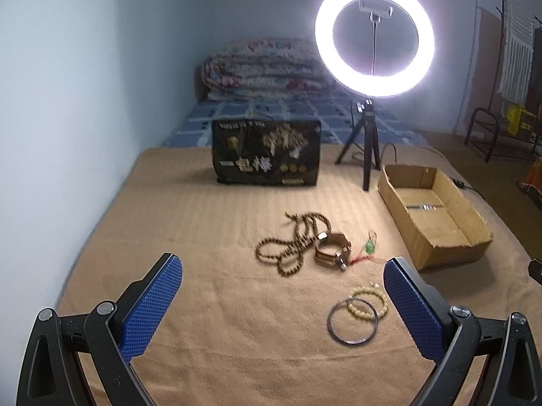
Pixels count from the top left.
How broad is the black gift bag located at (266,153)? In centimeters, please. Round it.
14
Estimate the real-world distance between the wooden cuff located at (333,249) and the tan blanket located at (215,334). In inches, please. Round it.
9
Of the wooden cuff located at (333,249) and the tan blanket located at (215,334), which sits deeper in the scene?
wooden cuff
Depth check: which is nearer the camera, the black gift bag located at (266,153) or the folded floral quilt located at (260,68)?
black gift bag
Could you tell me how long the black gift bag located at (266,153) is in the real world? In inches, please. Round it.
9
